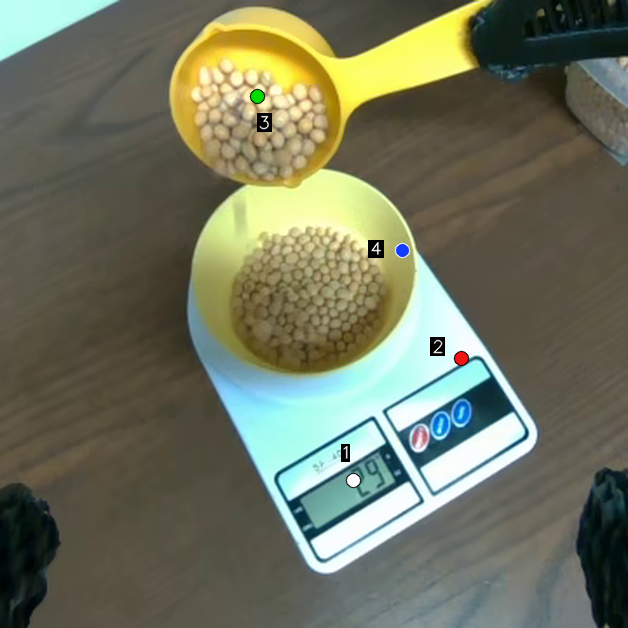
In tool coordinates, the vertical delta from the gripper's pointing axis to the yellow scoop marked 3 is 5.3 cm up.
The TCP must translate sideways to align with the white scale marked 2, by 8.6 cm right.
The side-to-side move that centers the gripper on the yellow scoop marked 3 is 2.1 cm left.
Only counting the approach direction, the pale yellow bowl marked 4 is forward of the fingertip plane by 22.3 cm.
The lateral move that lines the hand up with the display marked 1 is 2.1 cm right.
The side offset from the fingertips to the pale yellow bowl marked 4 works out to 4.7 cm right.
